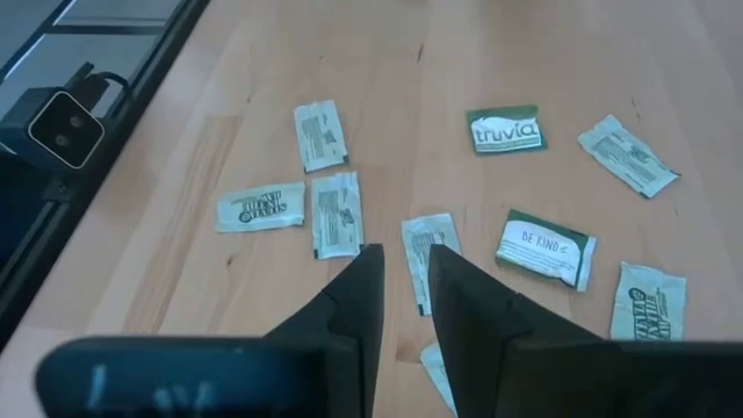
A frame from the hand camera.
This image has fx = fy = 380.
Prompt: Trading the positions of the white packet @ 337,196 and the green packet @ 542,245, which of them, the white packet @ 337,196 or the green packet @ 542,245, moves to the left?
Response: The green packet.

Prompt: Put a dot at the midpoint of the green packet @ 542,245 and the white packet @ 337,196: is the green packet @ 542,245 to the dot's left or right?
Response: Right.

